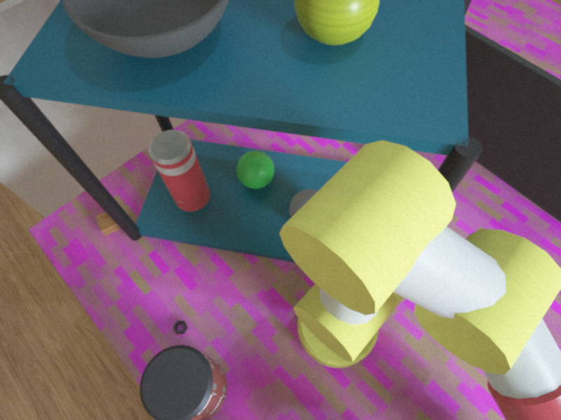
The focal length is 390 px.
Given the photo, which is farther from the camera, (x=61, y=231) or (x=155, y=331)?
(x=61, y=231)

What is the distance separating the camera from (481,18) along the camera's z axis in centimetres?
79.2

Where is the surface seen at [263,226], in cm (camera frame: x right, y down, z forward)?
(-2.5, 2.4, 57.7)

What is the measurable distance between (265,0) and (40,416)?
5.073ft

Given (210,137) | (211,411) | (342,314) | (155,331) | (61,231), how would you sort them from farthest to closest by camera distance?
1. (210,137)
2. (61,231)
3. (155,331)
4. (211,411)
5. (342,314)

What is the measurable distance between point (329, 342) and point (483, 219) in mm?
341

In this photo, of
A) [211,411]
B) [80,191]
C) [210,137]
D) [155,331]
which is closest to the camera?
[211,411]

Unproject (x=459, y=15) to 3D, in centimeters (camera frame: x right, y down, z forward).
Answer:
(15.6, -17.0, 34.2)

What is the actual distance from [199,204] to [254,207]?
8.1cm

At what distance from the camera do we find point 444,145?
28.3 centimetres

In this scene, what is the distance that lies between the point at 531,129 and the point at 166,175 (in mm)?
466

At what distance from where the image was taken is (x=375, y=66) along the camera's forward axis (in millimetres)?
317

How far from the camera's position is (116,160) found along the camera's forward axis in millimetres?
924

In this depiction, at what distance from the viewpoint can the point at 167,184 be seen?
1.721 ft

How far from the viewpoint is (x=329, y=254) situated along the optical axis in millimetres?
218

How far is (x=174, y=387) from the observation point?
15.41 inches

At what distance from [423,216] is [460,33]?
197 mm

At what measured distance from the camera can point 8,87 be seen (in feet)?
1.037

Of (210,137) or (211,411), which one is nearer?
(211,411)

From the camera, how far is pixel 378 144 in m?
0.251

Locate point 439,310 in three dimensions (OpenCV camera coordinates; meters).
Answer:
(0.112, 0.071, 0.278)

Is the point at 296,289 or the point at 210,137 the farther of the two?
the point at 210,137

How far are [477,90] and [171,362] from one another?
1.645ft
